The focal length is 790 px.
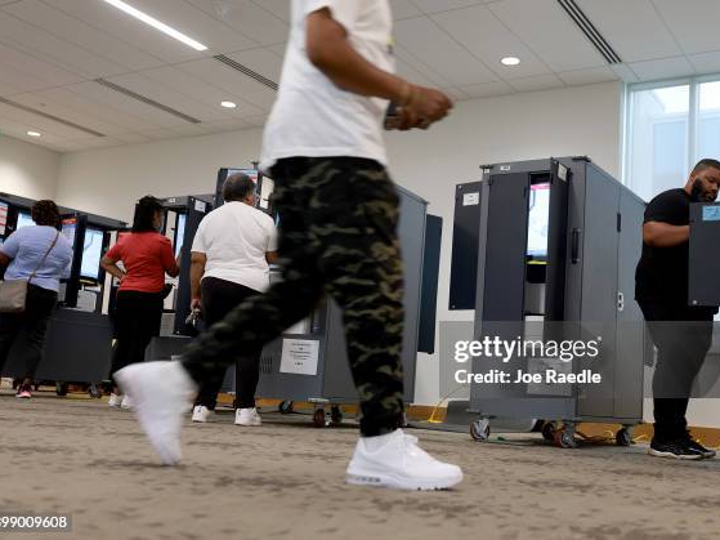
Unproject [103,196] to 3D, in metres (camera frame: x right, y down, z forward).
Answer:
(-3.44, -0.99, 10.65)

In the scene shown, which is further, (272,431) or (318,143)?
(272,431)

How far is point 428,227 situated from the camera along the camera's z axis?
5768 mm

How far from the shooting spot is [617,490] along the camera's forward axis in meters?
2.05

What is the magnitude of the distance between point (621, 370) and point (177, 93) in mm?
5763

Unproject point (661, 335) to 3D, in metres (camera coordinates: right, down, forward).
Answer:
(1.39, 0.30, 3.62)

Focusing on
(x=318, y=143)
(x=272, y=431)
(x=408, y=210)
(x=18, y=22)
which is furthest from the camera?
(x=18, y=22)

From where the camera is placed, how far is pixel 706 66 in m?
6.80

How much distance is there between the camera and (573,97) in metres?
7.45

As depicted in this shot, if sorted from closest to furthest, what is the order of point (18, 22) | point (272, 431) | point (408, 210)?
point (272, 431), point (408, 210), point (18, 22)

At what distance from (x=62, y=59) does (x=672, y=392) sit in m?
6.65

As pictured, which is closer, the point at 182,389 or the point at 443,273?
the point at 182,389

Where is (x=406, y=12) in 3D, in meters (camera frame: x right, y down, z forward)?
(0.36, -2.02, 6.21)

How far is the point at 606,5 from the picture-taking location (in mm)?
5864

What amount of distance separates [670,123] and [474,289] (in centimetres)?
321

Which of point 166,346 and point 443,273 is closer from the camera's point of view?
point 166,346

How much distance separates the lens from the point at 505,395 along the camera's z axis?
4176 millimetres

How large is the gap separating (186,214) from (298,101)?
4.48 m

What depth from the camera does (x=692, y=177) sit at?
3803mm

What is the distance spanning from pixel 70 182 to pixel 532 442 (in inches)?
345

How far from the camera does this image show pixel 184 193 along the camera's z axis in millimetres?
9734

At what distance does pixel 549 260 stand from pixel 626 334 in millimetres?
938

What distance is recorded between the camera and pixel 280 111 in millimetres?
1664
